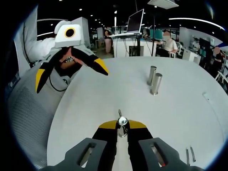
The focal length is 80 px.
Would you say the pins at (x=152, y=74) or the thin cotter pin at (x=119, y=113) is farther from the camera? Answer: the pins
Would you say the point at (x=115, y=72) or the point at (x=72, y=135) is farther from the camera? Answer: the point at (x=115, y=72)
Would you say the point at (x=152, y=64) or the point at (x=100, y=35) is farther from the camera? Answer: the point at (x=100, y=35)
